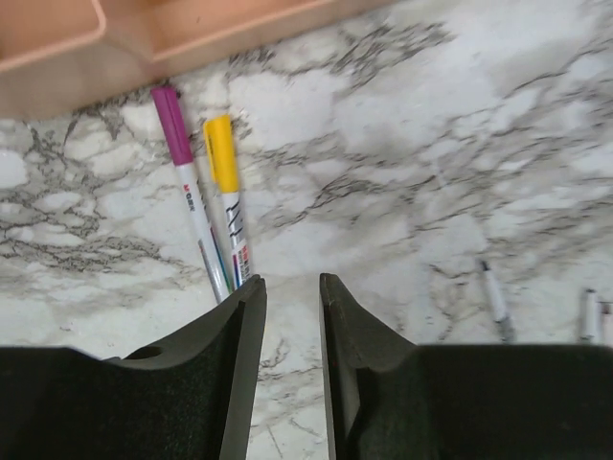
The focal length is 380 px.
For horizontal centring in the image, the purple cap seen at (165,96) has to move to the right.
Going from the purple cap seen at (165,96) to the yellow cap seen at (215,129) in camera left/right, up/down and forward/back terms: 1.0 inches to the right, 0.6 inches down and 0.2 inches forward.
